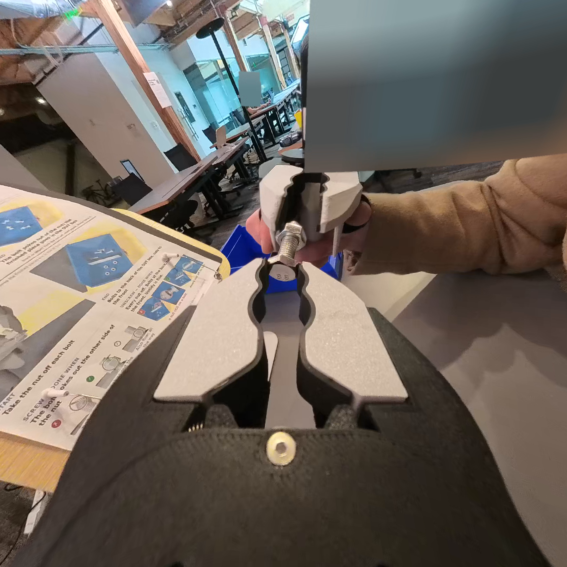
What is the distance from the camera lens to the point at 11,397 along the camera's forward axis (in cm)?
21.7

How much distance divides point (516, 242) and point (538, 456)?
0.244 metres

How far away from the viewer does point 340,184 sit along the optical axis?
16.0 centimetres

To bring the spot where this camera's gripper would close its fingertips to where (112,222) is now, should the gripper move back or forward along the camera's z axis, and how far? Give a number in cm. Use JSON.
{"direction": "forward", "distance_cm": 23.3}

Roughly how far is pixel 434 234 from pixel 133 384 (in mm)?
359

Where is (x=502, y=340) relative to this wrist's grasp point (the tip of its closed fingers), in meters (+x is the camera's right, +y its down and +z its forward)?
(0.292, 0.086, 0.174)

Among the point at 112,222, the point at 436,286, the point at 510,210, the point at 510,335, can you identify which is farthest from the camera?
the point at 436,286

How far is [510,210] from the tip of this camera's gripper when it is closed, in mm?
333

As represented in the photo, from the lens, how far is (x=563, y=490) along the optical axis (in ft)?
0.705

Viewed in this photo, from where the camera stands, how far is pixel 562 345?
0.948 ft

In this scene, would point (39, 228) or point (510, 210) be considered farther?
point (39, 228)

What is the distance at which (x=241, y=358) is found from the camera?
0.073 metres

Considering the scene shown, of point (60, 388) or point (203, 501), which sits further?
point (60, 388)

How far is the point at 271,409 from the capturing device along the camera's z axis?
14.60 inches

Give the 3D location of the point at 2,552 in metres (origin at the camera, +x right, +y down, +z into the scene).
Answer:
(-1.382, 1.327, 1.171)

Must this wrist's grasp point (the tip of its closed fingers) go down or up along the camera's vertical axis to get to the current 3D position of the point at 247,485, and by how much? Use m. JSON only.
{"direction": "down", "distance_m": 0.048}

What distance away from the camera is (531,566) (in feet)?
0.127

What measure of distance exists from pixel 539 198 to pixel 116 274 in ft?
1.757

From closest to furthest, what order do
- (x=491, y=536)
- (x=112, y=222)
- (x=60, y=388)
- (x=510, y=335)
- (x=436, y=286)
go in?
(x=491, y=536) < (x=60, y=388) < (x=510, y=335) < (x=112, y=222) < (x=436, y=286)

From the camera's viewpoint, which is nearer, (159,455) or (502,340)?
(159,455)

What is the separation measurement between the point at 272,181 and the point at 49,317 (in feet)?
0.960

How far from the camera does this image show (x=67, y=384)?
0.238 metres

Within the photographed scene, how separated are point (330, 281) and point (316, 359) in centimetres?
4.4

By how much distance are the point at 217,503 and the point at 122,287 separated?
13.62 inches

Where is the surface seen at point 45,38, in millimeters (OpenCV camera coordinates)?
(-3686, -3787, 3677)

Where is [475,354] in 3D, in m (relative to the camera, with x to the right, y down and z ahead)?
(0.256, 0.095, 0.318)

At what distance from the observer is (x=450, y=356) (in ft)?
1.078
